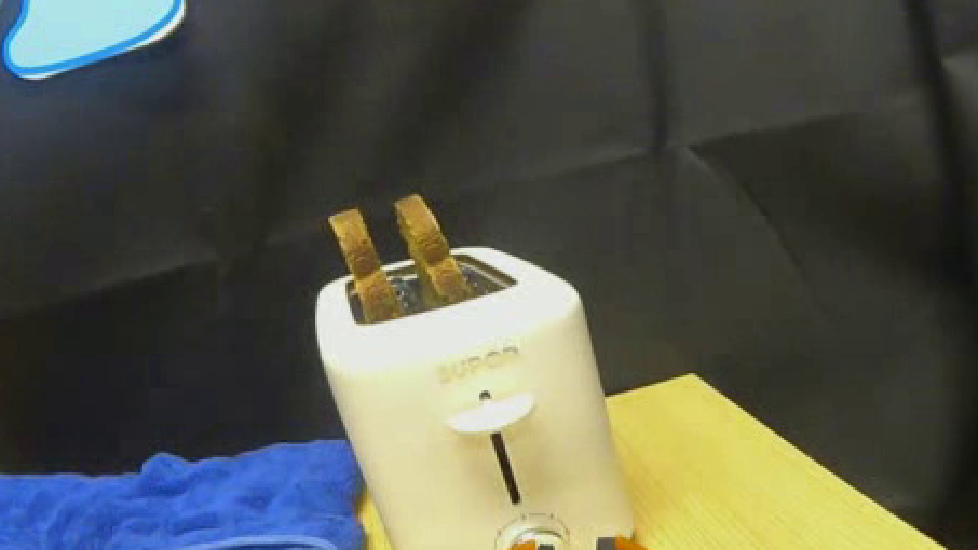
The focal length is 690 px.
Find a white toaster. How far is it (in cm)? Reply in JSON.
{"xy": [463, 380], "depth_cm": 28.5}
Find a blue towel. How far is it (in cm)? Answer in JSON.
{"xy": [175, 538], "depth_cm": 34.4}
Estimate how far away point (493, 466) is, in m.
0.29
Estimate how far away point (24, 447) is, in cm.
41.9
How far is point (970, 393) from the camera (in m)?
0.47
